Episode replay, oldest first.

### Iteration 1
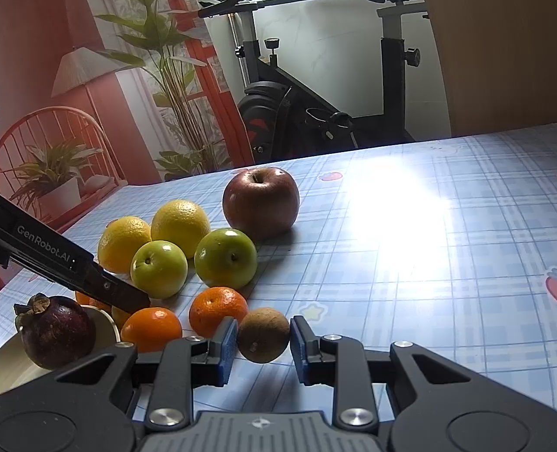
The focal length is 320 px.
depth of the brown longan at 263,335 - 0.128 m

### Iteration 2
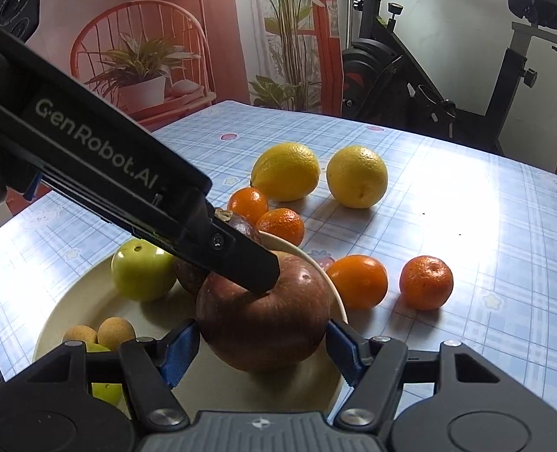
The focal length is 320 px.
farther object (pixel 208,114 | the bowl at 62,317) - pixel 208,114
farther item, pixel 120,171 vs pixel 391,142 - pixel 391,142
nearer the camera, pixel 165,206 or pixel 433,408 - pixel 433,408
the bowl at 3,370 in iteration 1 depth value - 0.195 m
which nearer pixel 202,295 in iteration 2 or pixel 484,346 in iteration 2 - pixel 202,295 in iteration 2
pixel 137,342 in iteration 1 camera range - 0.185 m
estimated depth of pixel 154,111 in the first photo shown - 1.009 m
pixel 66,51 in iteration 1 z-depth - 0.752 m
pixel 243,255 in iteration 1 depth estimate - 0.227 m
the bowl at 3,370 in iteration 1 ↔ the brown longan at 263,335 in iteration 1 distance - 0.266 m
